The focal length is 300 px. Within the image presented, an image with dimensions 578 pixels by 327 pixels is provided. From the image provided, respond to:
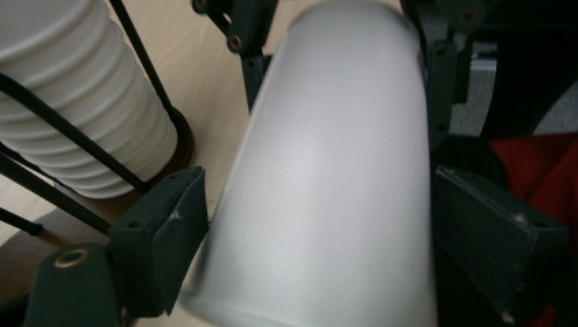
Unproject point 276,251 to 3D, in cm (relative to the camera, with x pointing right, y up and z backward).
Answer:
(-0.3, -1.9, -6.3)

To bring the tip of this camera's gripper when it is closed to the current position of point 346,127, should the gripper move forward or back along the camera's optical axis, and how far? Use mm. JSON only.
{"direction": "back", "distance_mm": 39}

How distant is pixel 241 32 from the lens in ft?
0.399

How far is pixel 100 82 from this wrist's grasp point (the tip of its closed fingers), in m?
0.124

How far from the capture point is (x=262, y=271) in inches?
2.45

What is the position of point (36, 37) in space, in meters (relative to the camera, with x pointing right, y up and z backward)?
(-0.105, 0.053, -0.122)

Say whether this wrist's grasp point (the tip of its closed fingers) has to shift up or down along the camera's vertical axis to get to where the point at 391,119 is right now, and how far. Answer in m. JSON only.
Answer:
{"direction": "up", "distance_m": 0.019}

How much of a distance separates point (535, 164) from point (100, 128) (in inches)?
13.58

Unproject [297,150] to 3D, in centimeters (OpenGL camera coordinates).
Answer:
(0.2, 0.3, -7.3)

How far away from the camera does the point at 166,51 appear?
31.7 centimetres

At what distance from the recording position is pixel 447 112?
107 millimetres

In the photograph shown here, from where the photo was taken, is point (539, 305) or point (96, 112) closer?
point (539, 305)

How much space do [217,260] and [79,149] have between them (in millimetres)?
143

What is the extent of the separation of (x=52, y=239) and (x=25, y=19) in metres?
0.143

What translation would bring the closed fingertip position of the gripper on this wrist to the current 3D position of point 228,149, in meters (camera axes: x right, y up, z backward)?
(-0.059, 0.019, -0.127)

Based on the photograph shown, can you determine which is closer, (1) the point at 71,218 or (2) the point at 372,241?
(2) the point at 372,241

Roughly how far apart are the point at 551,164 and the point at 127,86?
0.345 metres

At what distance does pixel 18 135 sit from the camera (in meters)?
0.150

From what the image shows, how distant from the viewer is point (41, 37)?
0.123 metres

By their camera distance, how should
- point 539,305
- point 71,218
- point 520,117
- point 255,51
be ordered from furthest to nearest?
point 520,117 → point 71,218 → point 255,51 → point 539,305

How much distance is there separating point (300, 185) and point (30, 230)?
0.717 feet

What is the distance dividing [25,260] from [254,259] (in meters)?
0.209

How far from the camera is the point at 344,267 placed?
0.061m

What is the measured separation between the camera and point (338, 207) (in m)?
0.066

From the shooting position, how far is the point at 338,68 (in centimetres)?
8.2

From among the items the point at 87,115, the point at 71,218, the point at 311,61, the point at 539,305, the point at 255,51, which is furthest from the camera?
the point at 71,218

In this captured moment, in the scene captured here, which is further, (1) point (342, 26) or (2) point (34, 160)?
(2) point (34, 160)
